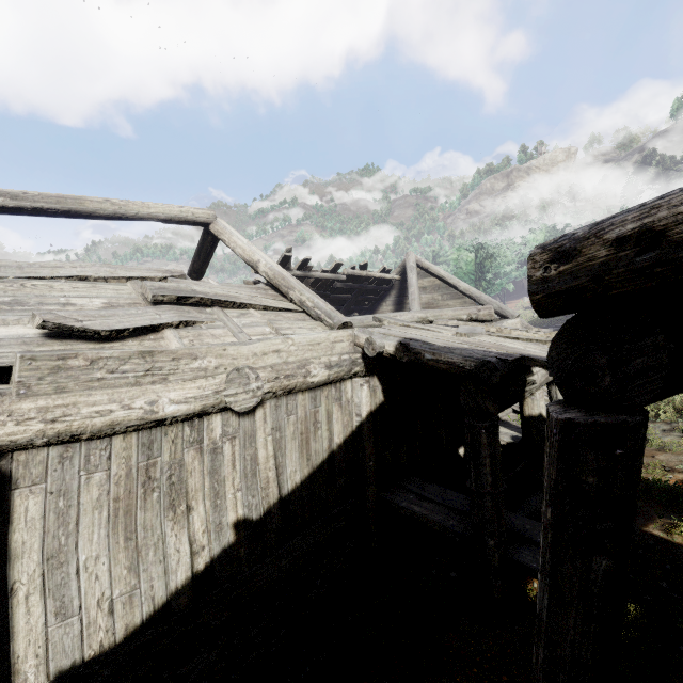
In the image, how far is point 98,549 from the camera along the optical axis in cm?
330

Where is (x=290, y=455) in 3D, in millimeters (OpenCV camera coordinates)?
(-736, 1651, 4961)

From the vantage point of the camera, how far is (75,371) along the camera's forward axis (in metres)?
3.24

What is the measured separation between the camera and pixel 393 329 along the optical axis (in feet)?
21.0

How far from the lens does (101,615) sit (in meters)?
3.27

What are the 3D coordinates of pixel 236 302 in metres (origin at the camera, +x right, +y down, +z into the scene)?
(-1.68, -0.62, 5.45)

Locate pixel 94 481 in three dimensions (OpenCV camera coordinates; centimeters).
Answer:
(-239, 136, 331)

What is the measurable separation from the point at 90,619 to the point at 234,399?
2.39 metres

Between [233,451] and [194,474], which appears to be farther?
[233,451]

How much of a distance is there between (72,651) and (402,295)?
1476 centimetres

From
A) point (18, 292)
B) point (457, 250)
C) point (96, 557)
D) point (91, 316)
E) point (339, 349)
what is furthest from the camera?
point (457, 250)

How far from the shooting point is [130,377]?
3.55 metres

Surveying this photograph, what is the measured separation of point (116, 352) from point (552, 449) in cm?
384

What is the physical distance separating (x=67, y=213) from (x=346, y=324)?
598 cm

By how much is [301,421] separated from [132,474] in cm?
225

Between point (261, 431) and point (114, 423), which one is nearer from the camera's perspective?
point (114, 423)

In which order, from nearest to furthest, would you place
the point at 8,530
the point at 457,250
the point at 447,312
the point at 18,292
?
the point at 8,530, the point at 18,292, the point at 447,312, the point at 457,250

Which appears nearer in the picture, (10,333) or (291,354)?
(10,333)

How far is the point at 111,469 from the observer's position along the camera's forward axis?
134 inches

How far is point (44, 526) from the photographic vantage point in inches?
119

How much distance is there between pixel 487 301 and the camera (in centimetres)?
1310

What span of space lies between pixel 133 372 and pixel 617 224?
160 inches

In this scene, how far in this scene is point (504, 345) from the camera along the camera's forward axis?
17.7 ft
